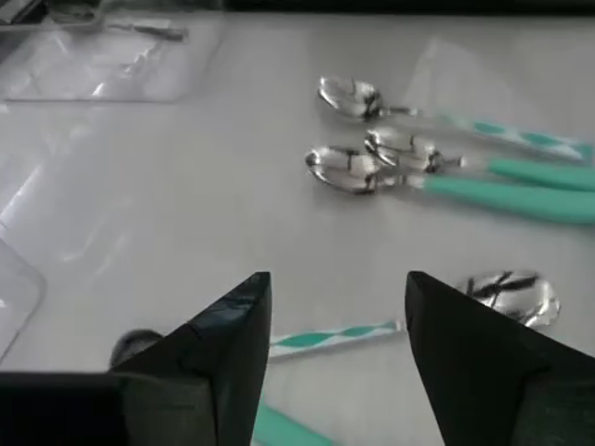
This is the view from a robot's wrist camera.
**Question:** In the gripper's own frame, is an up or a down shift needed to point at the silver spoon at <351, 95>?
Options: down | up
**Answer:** up

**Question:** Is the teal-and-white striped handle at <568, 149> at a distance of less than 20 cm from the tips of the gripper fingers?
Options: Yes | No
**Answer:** No

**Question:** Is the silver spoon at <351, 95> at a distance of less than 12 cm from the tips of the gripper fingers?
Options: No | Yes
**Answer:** No

